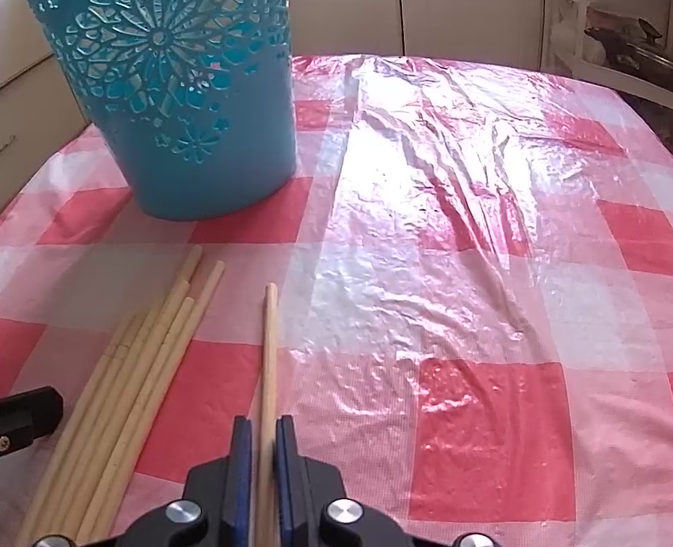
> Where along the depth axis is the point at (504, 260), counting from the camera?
About 174 millimetres
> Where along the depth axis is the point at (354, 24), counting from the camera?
About 962 millimetres
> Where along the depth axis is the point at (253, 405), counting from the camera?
About 132 millimetres
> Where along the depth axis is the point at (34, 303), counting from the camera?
About 172 millimetres
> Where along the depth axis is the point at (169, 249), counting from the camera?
About 193 millimetres
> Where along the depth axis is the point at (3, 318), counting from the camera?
About 166 millimetres
